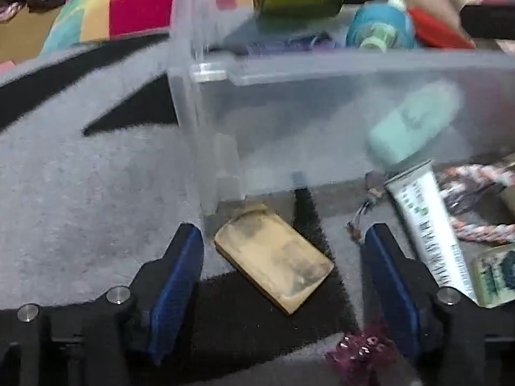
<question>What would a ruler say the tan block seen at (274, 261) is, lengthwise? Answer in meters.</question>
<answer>Estimated 0.04 meters.</answer>
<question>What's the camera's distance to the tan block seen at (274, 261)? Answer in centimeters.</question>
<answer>11 centimeters, roughly.</answer>
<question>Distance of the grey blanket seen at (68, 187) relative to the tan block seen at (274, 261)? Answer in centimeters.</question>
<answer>Around 9 centimeters, point to point.</answer>
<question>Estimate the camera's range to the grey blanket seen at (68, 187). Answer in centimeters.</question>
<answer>Estimated at 12 centimeters.</answer>
